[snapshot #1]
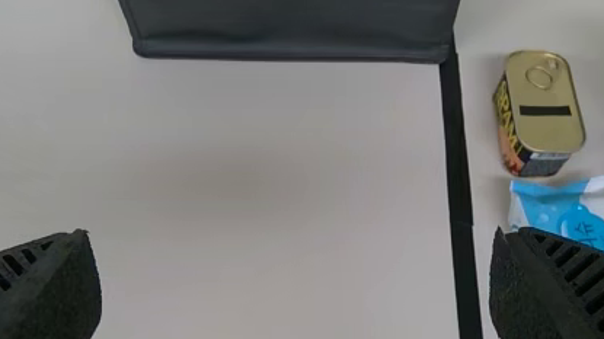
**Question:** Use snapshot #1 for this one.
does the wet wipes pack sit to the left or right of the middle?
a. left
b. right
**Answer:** b

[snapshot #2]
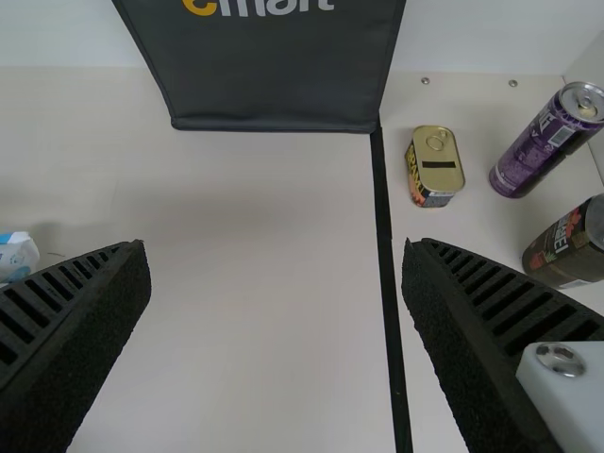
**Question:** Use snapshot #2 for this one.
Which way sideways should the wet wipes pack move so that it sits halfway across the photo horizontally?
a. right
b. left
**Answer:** a

